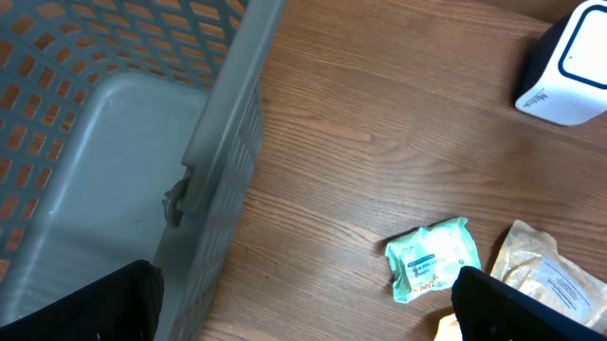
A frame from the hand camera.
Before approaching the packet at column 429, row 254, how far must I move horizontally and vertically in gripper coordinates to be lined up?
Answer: Right: 5.9 inches, then down: 7.0 inches.
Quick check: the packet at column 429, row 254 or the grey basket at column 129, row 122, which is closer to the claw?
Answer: The packet.
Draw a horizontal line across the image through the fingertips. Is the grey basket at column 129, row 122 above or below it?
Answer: Above.
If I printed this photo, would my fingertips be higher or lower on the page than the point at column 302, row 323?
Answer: Higher.
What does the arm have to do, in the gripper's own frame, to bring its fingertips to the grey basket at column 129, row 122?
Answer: Left: 8.9 inches, then down: 1.8 inches, then forward: 12.3 inches.
